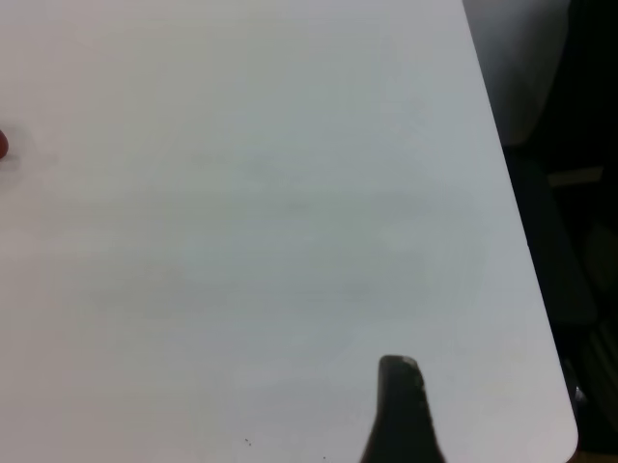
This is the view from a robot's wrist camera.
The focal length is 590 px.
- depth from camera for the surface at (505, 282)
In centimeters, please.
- I'd estimate 51.7 cm.
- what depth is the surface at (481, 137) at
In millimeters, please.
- It's about 596 mm away.
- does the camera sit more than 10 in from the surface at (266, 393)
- Yes
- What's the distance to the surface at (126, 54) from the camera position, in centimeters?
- The camera is 63.8 cm from the surface at (126, 54).
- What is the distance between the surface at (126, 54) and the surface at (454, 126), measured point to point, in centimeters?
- Somewhere around 35.6 cm.
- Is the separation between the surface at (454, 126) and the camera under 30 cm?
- No
